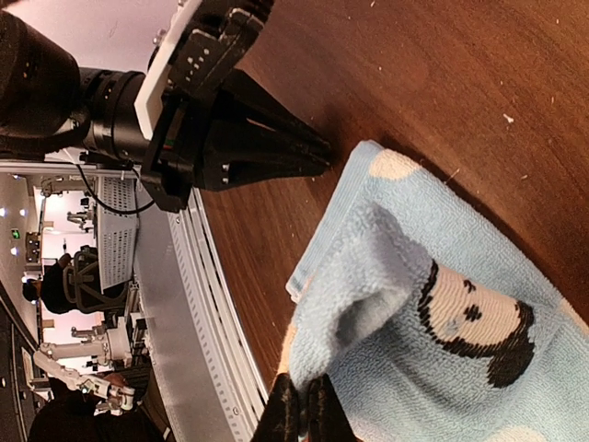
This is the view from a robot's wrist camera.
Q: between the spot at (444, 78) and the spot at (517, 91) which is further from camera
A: The spot at (444, 78), I'd say.
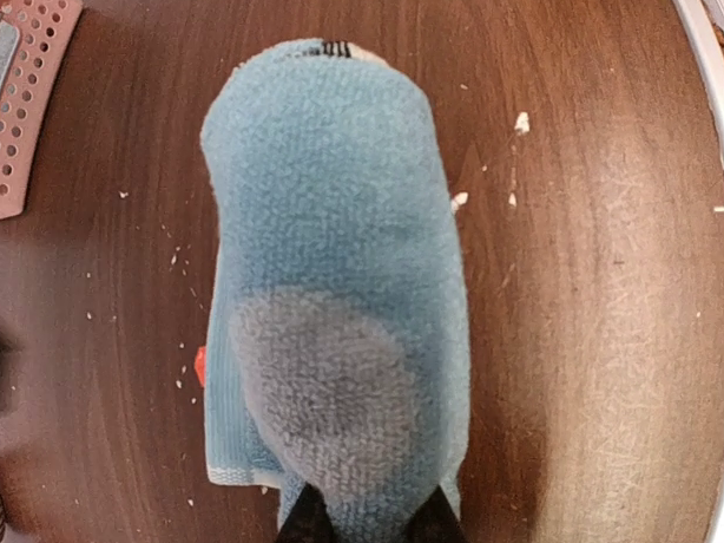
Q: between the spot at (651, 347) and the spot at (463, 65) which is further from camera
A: The spot at (463, 65), I'd say.
